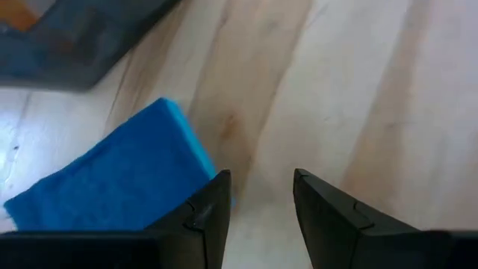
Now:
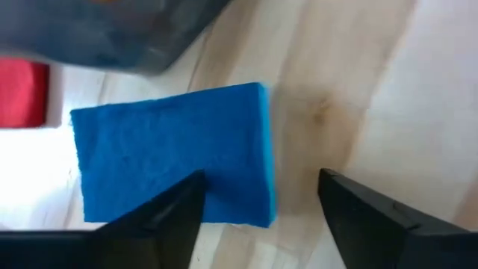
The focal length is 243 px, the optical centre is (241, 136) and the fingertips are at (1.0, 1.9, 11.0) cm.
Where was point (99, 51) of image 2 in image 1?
[18, 69]
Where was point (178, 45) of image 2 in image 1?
[102, 66]
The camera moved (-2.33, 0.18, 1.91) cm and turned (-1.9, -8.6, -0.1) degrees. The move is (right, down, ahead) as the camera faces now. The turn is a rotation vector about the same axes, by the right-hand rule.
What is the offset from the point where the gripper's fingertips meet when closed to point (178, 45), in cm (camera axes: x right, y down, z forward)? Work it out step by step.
Match in image 1: (102, 66)
Lens distortion: small
Without the rotation = (102, 66) rotated by (1.9, 8.6, 0.1) degrees = (146, 62)
Disparity in x = 146 - 178 = -32 px
Pixels from centre = 146 - 241 = -95 px
Depth = (focal length · move right - pixels from centre · move ahead) / disparity = (243 · (-2.33) - (-95) · 1.91) / (-32) = (-566.19 - (-181.45)) / (-32) = -384.74 / (-32) = 12.0 cm
Right of the camera = (x - centre x) · depth / focal length = (178 - 241) · 12.0 / 243 = -3.1 cm
Down from the camera = (y - centre y) · depth / focal length = (45 - 136) · 12.0 / 243 = -4.5 cm
Offset = (right, down, depth) - fingertips = (-3.1, -4.5, 12.0) - (1.0, 1.9, 11.0) = (-4.1, -6.4, 1.0) cm
Between the fingers? no
